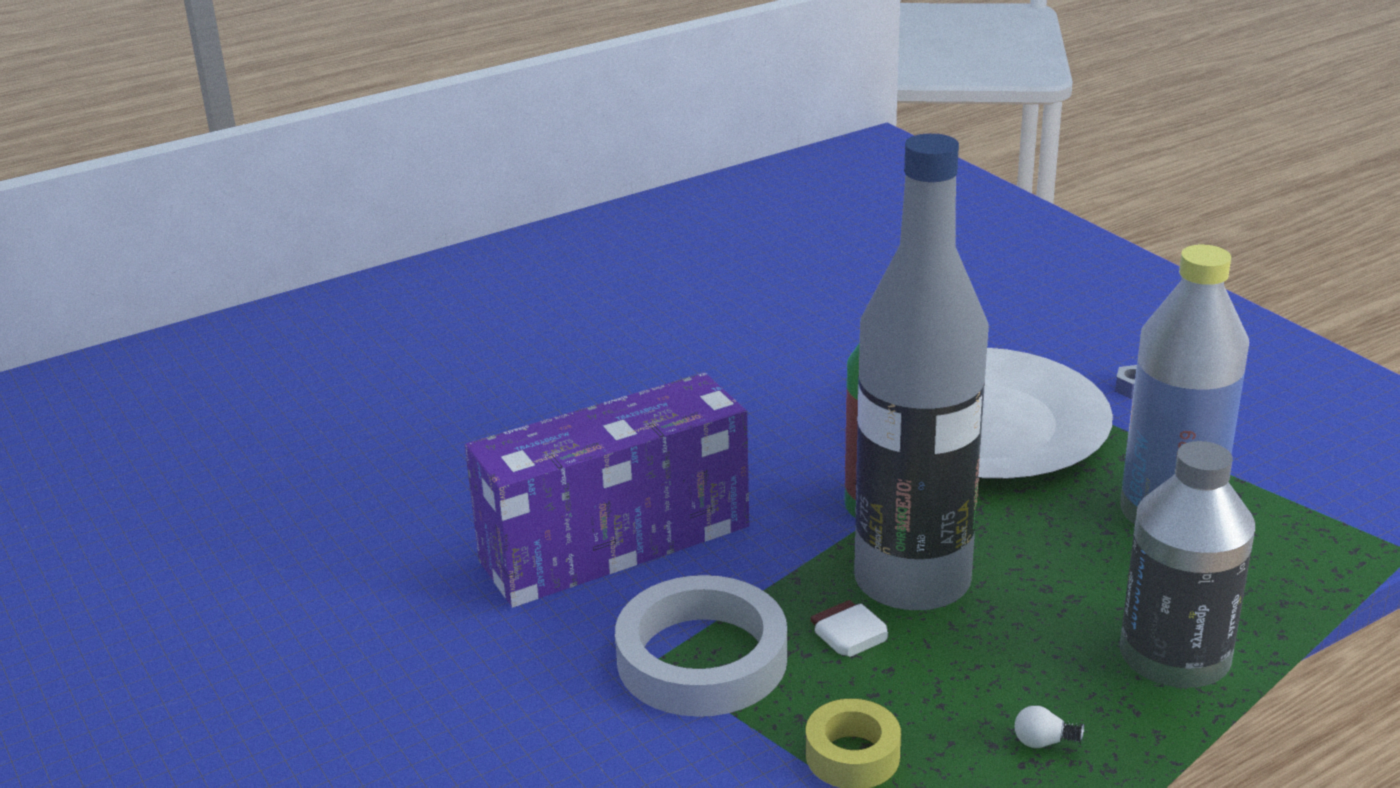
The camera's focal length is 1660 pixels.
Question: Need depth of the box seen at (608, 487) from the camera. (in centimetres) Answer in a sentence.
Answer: The estimated depth of the box seen at (608, 487) from the camera is 106cm.

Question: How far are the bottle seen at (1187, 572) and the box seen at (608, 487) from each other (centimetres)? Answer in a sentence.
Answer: The distance of the bottle seen at (1187, 572) from the box seen at (608, 487) is about 36cm.

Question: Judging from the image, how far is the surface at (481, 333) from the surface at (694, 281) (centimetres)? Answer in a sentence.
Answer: The surface at (694, 281) lies at a distance from the surface at (481, 333) of about 20cm.

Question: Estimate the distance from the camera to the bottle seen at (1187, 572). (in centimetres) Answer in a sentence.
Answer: Seen from the camera, the bottle seen at (1187, 572) lies at a depth of 94cm.

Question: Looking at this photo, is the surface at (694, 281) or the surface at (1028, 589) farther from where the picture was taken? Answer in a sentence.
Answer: Of the surface at (694, 281) and the surface at (1028, 589), the more distant from the viewpoint is the surface at (694, 281).

